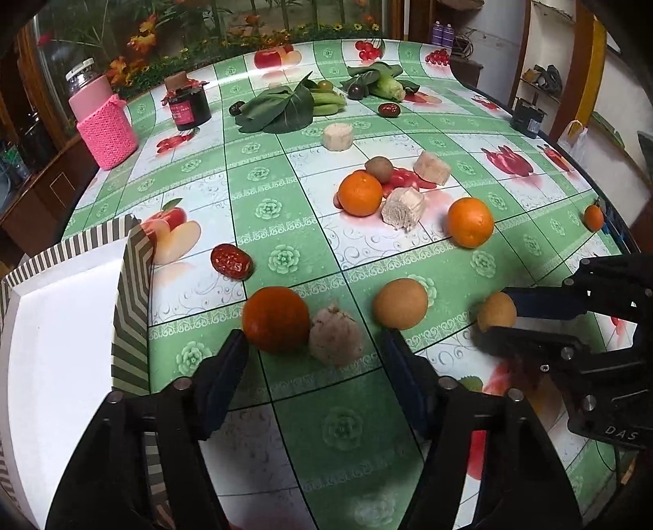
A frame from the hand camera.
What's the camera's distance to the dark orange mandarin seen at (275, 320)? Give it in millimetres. It's about 104 mm away.
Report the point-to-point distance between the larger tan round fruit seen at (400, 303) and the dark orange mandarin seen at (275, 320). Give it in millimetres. About 58 mm, straight-line.
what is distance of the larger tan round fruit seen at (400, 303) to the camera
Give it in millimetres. The larger tan round fruit seen at (400, 303) sits about 113 mm away.
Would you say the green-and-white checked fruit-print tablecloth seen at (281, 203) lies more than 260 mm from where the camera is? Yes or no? no
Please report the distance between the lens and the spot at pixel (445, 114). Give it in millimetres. Depth: 284 mm.
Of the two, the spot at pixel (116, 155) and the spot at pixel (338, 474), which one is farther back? The spot at pixel (116, 155) is more distant.
